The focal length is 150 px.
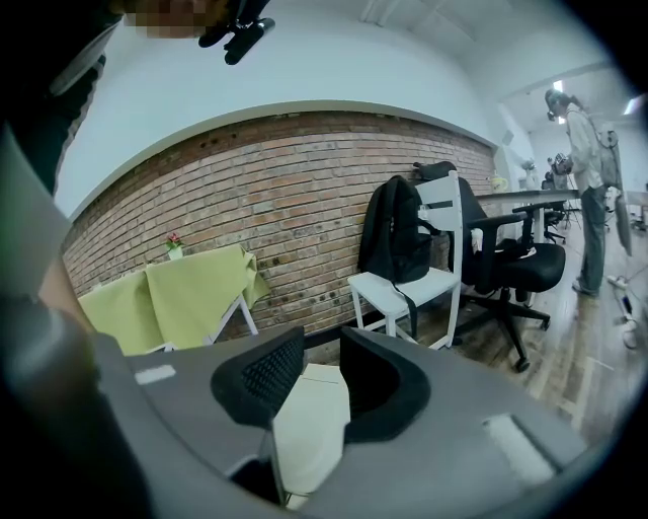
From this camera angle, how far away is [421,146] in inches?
36.83

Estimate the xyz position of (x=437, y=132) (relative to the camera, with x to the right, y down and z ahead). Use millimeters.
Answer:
(1016, -1089, 960)

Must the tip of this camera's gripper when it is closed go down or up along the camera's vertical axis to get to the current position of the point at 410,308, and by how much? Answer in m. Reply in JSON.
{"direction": "down", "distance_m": 0.130}

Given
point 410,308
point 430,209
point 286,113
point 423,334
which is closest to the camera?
point 410,308

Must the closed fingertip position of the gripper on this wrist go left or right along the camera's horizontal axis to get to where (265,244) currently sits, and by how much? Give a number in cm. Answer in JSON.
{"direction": "left", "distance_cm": 30.9}

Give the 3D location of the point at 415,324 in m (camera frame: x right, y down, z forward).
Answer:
(0.307, 0.241, 0.443)

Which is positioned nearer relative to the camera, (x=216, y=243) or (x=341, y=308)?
(x=216, y=243)

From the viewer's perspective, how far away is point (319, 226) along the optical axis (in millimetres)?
839

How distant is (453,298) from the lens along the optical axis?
1.851 feet

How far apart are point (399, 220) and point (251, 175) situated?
0.781m

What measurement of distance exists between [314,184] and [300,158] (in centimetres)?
17.2

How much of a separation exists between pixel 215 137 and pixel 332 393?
1214 millimetres

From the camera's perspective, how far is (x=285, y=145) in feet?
2.413

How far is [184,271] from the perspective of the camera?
31.4cm

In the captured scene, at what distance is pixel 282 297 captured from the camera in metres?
0.842

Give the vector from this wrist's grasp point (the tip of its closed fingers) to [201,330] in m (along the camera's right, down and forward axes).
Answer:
(-0.287, 0.133, 0.177)

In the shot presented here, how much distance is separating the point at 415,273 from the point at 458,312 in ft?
2.184

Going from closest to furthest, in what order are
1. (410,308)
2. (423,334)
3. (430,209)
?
(410,308) < (430,209) < (423,334)

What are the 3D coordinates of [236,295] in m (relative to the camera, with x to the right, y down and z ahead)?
(-0.333, 0.158, 0.517)

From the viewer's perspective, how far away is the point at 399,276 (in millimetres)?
592

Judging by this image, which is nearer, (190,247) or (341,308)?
(190,247)

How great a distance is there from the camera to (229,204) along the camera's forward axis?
0.712 metres

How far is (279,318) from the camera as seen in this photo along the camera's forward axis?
85.4cm

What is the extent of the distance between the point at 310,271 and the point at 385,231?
454 millimetres

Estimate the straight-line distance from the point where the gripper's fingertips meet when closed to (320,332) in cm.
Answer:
92.7

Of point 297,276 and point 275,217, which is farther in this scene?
point 297,276

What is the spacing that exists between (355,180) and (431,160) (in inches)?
29.91
